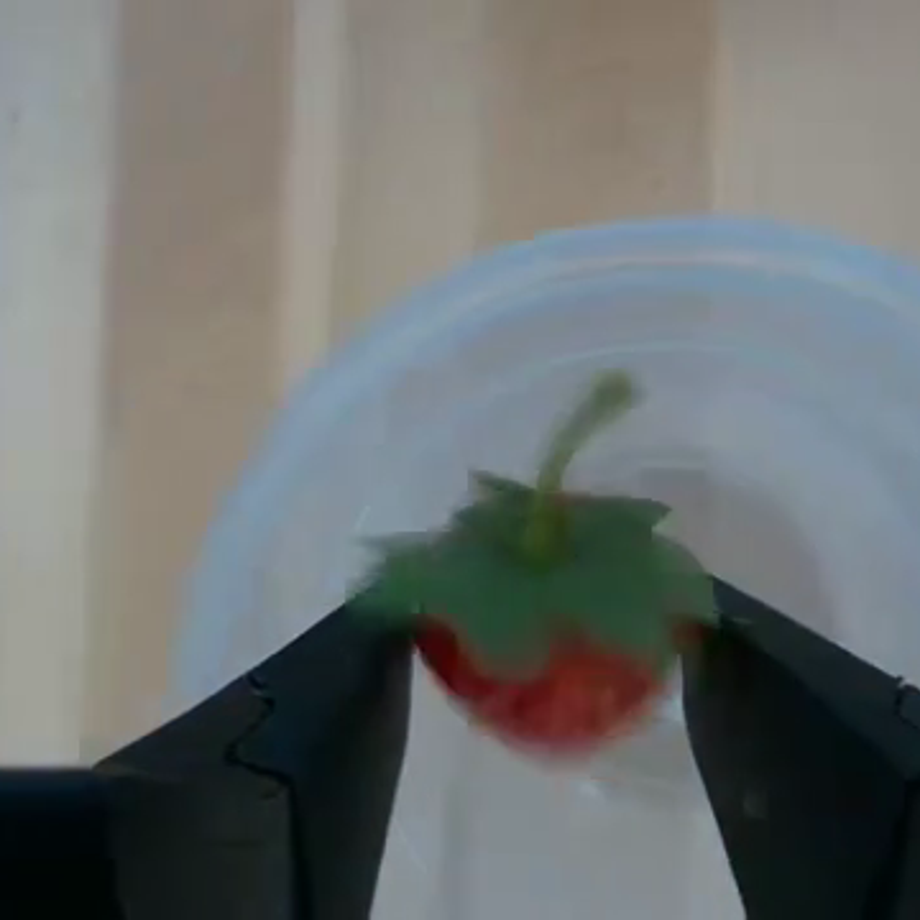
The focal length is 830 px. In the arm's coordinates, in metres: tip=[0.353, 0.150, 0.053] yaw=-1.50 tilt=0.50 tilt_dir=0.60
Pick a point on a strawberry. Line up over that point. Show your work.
Strawberry: pixel (540, 647)
Where the gripper would land: (551, 612)
Offset right in the image ~ 0.003 m
Offset up in the image ~ -0.002 m
Image right, in the arm's axes = (cos(yaw), sin(yaw)) = (cos(-1.50), sin(-1.50)) = (0.071, -0.997)
Image up, in the arm's axes = (-sin(yaw), cos(yaw)) = (0.997, 0.071)
Move = offset right * image right + offset up * image up = 0.003 * (0.071, -0.997) + (-0.002) * (0.997, 0.071) = (-0.002, -0.003) m
Goal = tip + move = (0.353, 0.150) + (-0.002, -0.003) = (0.351, 0.147) m
Length of the move = sqrt((-0.002)**2 + (-0.003)**2) = 0.004 m
Lined up before the move (within 0.02 m)? 0.004 < 0.02, so yes
